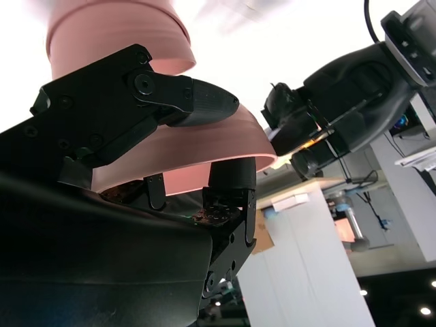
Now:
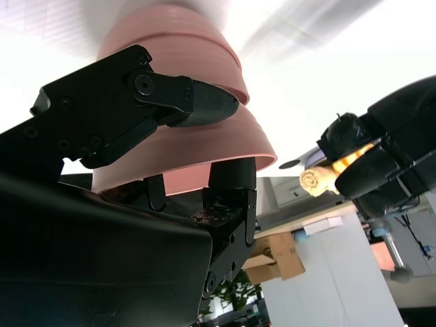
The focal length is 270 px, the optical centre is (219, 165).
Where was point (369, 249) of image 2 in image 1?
[332, 224]
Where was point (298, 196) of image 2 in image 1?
[267, 175]
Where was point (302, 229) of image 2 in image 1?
[271, 206]
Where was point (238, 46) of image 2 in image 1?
[189, 18]
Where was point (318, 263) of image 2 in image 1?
[286, 237]
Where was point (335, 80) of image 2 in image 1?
[285, 55]
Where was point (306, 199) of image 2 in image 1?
[274, 178]
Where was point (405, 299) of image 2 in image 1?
[365, 268]
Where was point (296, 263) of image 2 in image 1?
[265, 238]
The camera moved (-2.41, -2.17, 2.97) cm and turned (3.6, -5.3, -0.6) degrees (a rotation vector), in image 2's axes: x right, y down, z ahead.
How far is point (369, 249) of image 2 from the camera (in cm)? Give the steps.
Match in image 1: (332, 224)
Lens distortion: small
Corrected for the turn = (332, 224) rotated by (-3.6, 5.3, 0.6) degrees = (364, 247)
Parallax in x = 364 - 369 = -5 px, too small to triangulate
Estimated depth: about 178.8 cm
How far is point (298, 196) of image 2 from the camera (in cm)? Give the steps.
Match in image 1: (267, 175)
Lens distortion: small
Corrected for the turn = (267, 175) rotated by (-3.6, 5.3, 0.6) degrees = (293, 193)
Parallax in x = 293 - 298 = -5 px, too small to triangulate
Estimated depth: about 182.7 cm
